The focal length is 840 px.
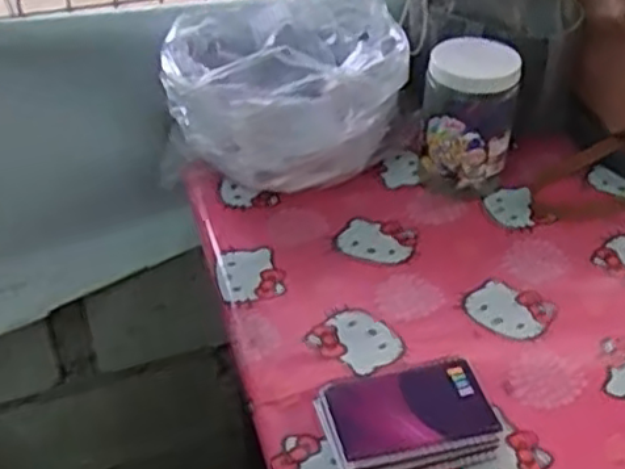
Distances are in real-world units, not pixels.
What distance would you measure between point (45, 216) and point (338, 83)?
0.456m

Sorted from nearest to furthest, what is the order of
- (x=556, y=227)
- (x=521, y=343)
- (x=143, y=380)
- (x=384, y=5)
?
(x=521, y=343) → (x=556, y=227) → (x=384, y=5) → (x=143, y=380)

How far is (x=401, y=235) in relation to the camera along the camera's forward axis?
2.959 feet

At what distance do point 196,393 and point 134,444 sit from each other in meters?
0.136

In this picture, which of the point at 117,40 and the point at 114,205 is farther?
the point at 114,205

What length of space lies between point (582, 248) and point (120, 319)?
2.119 ft

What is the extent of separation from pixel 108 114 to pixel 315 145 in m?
0.329

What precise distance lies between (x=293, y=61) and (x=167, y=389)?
64.6 centimetres

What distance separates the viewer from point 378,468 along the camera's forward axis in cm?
66.6

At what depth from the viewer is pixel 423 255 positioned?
2.888 ft

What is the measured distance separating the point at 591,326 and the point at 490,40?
329 millimetres

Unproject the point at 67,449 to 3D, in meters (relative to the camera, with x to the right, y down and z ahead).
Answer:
(-0.384, 0.337, 1.331)

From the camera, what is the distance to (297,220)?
93.1cm

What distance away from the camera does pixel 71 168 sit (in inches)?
43.52

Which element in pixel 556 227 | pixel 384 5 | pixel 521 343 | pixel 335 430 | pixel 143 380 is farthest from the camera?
pixel 143 380

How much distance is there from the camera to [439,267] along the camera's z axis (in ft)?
2.837

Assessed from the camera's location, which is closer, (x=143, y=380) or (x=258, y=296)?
(x=258, y=296)

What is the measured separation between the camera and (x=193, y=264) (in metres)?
1.187

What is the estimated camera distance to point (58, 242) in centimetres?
112.5

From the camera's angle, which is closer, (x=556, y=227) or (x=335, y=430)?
(x=335, y=430)

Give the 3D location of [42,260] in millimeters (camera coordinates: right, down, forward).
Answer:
(-357, 34, 1113)

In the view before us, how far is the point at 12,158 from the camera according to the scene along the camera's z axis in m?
1.063

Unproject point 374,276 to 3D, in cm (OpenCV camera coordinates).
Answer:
(6.4, 4.3, 86.1)
